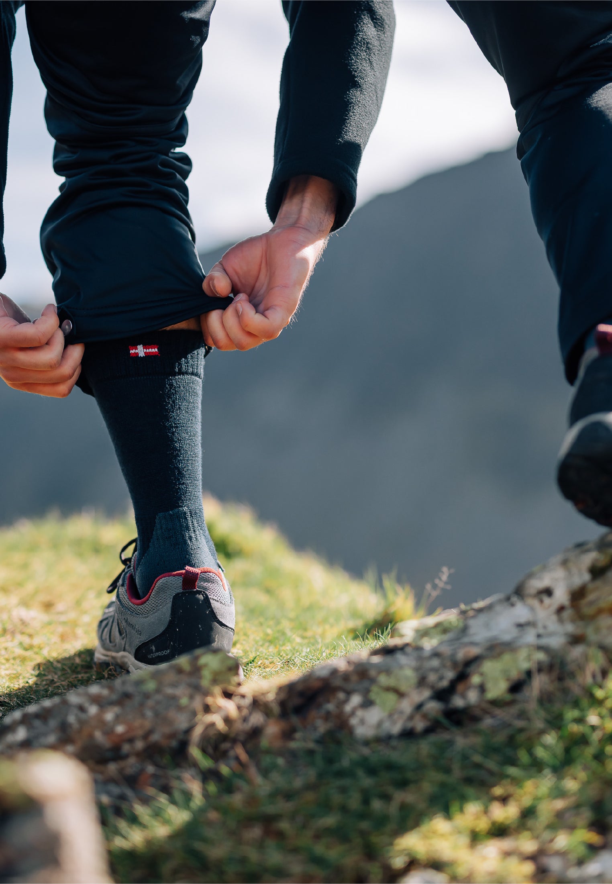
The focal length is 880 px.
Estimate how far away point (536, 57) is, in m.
0.727
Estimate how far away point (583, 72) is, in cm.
71.9
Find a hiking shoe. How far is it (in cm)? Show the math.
Position in the image: (164, 616)
Edges: (99, 635), (232, 599)
Apparent size = √((232 − 99)² + (635 − 599)²) = 138 px
True size ≈ 12.3 cm
Distance from the camera = focal length × true size / apparent size = 880 × 12.3 / 138 = 78.4 cm
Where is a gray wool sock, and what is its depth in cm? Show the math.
Position in the image: (158, 442)
Edges: (141, 336), (176, 569)
Apparent size = √((176 − 141)² + (569 − 336)²) = 236 px
True size ≈ 21.7 cm
Distance from the camera = focal length × true size / apparent size = 880 × 21.7 / 236 = 80.9 cm
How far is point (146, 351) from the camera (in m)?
0.809
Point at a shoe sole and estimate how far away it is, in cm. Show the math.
Position in the image: (131, 662)
Edges: (94, 657), (242, 673)
Apparent size = √((242 − 94)² + (673 − 657)²) = 149 px
True size ≈ 14.3 cm
Distance from the camera = focal length × true size / apparent size = 880 × 14.3 / 149 = 84.5 cm
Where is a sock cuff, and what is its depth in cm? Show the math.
Position in the image: (144, 356)
Edges: (81, 364), (208, 349)
Apparent size = √((208 − 81)² + (364 − 349)²) = 128 px
True size ≈ 11.7 cm
Distance from the camera = focal length × true size / apparent size = 880 × 11.7 / 128 = 80.4 cm
